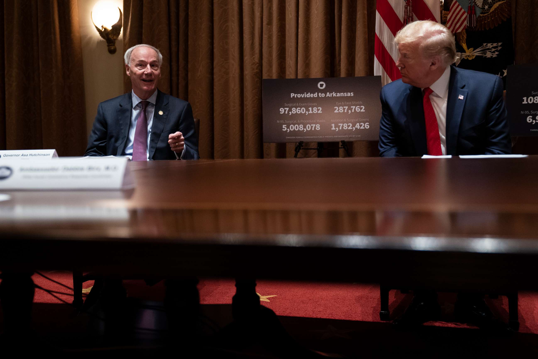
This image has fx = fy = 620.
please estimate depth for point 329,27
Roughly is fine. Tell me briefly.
The range from the camera to point 329,27 is 4.2 m.
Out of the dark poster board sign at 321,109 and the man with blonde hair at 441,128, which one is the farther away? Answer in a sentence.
Seen from the camera, of the dark poster board sign at 321,109 and the man with blonde hair at 441,128 the further one is the dark poster board sign.
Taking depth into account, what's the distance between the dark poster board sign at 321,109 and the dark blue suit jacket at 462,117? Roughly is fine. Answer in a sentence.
Going straight from the dark poster board sign at 321,109 to the dark blue suit jacket at 462,117 covers 1.0 m.
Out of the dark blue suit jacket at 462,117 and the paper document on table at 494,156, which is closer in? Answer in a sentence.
Comparing the dark blue suit jacket at 462,117 and the paper document on table at 494,156, the smaller distance from the camera belongs to the paper document on table.
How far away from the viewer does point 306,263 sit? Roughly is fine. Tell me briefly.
Point 306,263 lies at roughly 1.1 m from the camera.
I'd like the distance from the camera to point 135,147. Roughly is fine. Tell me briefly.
Point 135,147 lies at roughly 3.1 m from the camera.
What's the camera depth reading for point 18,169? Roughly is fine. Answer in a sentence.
As far as I can tell, point 18,169 is 1.3 m from the camera.
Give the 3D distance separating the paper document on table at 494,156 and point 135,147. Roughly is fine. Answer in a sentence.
A string stretched from the paper document on table at 494,156 to point 135,147 would measure 1.8 m.
